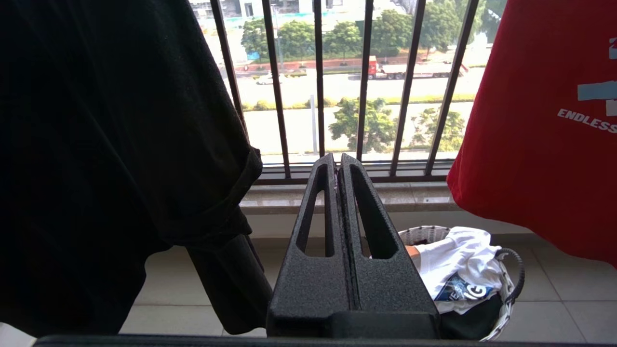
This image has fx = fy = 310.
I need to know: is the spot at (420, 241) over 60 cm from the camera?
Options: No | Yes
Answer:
Yes
